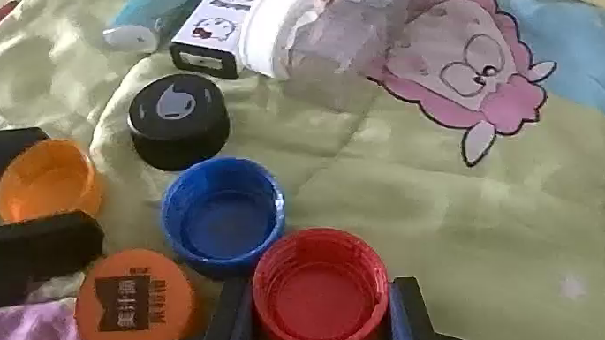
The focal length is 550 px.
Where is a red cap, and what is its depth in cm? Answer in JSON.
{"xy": [317, 287], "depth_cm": 12.3}
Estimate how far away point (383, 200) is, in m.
0.146
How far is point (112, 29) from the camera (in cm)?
18.3
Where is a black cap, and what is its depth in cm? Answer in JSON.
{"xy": [180, 124], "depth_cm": 14.8}
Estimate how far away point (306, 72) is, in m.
0.164
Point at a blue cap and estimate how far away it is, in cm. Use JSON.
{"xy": [224, 211], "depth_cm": 14.1}
